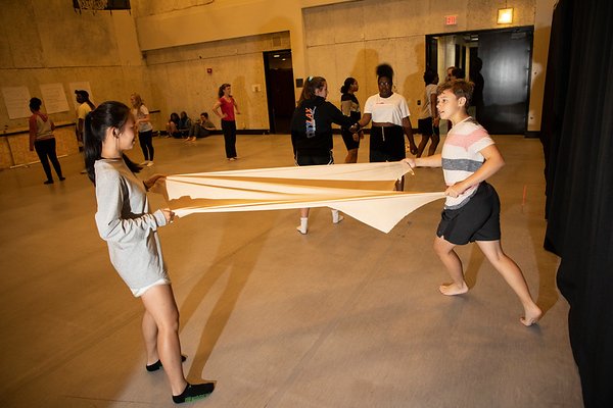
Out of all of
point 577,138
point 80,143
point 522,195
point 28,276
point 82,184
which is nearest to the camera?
point 577,138

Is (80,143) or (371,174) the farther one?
(80,143)

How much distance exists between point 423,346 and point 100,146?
204cm

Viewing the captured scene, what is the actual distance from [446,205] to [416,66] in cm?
845

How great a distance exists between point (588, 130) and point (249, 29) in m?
10.9

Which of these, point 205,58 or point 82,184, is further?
point 205,58

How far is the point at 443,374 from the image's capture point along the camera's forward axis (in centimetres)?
219

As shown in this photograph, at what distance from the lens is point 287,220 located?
4.86m

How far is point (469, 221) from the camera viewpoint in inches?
95.3

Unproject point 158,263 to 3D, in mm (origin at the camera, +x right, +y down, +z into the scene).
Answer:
(-700, 284, 1976)

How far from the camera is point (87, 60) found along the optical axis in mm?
12578

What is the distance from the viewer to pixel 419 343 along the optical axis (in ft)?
8.12

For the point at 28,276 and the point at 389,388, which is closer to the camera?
the point at 389,388

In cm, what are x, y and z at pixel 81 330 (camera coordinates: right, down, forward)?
(-157, 89, 291)

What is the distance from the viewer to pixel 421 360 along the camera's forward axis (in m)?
2.32

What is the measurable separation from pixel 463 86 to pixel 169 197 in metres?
1.91

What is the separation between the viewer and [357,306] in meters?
2.93

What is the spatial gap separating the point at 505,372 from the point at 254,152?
815cm

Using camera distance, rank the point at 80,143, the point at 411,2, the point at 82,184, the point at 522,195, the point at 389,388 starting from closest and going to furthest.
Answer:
the point at 389,388 < the point at 522,195 < the point at 82,184 < the point at 411,2 < the point at 80,143

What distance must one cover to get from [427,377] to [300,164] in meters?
2.55

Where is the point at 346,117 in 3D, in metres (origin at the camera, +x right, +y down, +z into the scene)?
(0.40, -0.86, 4.15)

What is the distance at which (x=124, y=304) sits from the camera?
3.22m

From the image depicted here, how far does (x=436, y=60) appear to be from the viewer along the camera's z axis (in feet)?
33.7
